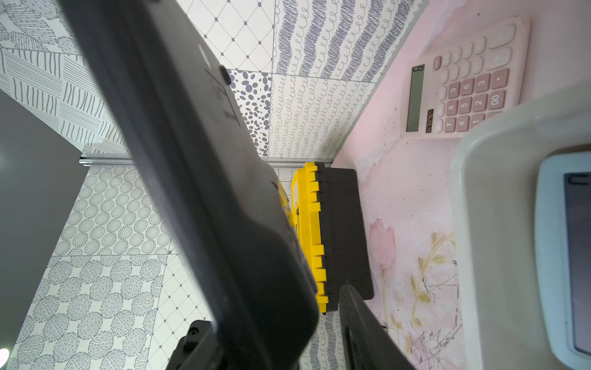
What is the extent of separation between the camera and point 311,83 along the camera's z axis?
1.771ft

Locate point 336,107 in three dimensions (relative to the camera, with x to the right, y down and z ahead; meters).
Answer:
(0.131, -0.205, 0.621)

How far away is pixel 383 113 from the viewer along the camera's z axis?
0.489 metres

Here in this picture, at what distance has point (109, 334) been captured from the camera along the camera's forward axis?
58.4 cm

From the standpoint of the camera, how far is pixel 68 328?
575 millimetres

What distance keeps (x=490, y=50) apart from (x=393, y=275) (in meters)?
0.387

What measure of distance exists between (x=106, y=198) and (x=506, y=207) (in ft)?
3.257

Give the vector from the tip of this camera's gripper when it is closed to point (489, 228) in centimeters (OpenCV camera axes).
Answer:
(12.9, -2.1, 4.1)

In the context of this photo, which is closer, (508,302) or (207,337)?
(207,337)

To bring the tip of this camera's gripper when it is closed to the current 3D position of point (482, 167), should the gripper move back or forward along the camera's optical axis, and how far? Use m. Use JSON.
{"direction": "forward", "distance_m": 0.042}

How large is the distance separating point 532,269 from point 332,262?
39.9 centimetres

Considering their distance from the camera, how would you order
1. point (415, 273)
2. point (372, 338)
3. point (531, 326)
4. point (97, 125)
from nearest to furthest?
point (372, 338), point (531, 326), point (415, 273), point (97, 125)

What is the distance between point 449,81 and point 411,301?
35.7 cm

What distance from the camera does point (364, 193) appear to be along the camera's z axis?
567 millimetres

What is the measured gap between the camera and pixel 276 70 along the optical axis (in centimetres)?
50.4

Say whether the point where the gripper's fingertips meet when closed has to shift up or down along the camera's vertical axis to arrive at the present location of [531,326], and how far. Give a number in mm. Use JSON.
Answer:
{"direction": "down", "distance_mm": 35}

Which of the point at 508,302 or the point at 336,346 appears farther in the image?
the point at 336,346

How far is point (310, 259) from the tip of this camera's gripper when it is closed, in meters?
0.436

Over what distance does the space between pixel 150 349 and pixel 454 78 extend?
2.956ft

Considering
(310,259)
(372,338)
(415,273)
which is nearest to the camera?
(372,338)

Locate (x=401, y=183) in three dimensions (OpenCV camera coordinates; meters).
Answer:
(0.222, 0.005, 0.421)

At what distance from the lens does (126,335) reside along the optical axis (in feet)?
1.931

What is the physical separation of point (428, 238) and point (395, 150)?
177mm

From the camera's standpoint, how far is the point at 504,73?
0.231m

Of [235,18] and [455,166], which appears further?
[235,18]

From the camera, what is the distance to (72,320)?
22.99 inches

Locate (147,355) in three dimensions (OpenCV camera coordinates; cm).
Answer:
(-40.6, 45.6, 57.8)
